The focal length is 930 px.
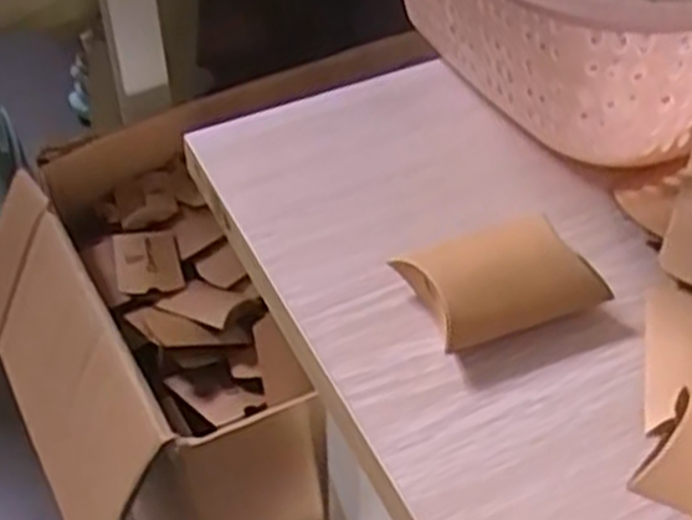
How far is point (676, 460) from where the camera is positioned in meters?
0.316

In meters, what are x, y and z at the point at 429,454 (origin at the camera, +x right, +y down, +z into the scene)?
(0.031, 0.072, 0.353)

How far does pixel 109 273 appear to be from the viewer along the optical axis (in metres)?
0.860

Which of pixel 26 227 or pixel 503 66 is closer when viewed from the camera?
pixel 503 66

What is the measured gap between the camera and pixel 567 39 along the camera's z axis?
0.398m

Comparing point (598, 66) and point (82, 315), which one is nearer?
point (598, 66)

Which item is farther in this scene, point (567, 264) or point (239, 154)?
point (239, 154)

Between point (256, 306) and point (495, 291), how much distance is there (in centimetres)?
43.7

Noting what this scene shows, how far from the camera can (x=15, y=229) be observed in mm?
941

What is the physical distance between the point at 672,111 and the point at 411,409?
18.0 cm

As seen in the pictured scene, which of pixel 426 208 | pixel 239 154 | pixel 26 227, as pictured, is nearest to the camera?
pixel 426 208

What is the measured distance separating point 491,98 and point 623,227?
0.102 metres

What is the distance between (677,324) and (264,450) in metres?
0.370

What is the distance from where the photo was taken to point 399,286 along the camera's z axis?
0.407 m

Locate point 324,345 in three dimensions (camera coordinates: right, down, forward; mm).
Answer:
(-9, 36, 392)

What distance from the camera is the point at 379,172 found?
1.507 feet

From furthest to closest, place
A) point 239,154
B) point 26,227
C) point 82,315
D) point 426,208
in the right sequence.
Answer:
point 26,227
point 82,315
point 239,154
point 426,208

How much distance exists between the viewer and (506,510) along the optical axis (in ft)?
1.104

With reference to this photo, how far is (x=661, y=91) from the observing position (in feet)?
1.334

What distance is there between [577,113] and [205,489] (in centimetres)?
41.9

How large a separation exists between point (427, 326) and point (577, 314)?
6.2 cm

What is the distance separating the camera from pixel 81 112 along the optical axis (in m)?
2.054

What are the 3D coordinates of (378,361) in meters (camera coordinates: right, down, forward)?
(0.013, 0.041, 0.385)
